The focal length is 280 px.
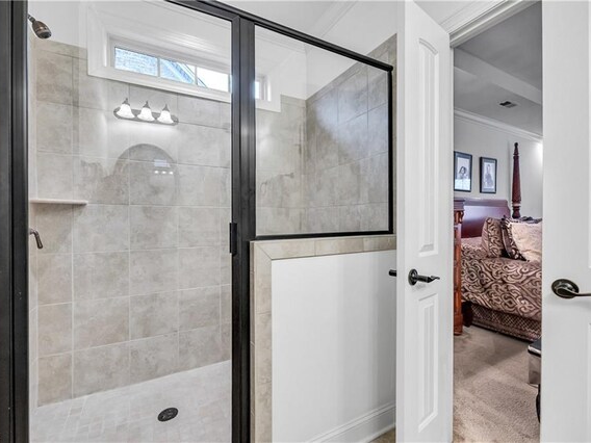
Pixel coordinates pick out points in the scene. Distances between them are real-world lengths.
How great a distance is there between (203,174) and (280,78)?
3.03ft

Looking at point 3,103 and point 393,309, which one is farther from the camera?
point 393,309

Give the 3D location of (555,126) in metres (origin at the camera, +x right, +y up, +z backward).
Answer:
(0.91, 0.33, -1.02)

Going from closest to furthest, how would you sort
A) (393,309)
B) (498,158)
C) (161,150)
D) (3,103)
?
1. (3,103)
2. (393,309)
3. (161,150)
4. (498,158)

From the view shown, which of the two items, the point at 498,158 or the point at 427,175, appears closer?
the point at 427,175

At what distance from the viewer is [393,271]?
4.32ft

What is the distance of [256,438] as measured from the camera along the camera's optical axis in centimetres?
116

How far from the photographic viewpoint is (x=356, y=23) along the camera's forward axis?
1960 millimetres

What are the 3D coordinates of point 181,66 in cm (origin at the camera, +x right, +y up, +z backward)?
(-83, 112, -203)

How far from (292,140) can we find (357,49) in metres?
0.89

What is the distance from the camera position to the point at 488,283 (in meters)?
2.82

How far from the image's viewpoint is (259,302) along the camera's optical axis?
1.16 meters

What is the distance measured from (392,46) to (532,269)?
2188mm

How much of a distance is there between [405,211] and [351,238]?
1.21 ft

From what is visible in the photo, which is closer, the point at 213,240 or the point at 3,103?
the point at 3,103

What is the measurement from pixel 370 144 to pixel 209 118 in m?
1.17

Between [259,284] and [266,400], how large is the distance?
493mm

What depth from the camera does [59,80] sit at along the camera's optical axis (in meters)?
1.66

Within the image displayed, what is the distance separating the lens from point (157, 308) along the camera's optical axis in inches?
80.3

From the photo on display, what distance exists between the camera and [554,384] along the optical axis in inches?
41.9

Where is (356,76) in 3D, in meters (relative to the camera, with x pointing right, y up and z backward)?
(0.37, 0.88, -1.74)

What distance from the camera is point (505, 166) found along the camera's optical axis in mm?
4860

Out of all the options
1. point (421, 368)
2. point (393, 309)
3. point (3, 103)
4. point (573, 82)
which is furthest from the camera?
point (393, 309)
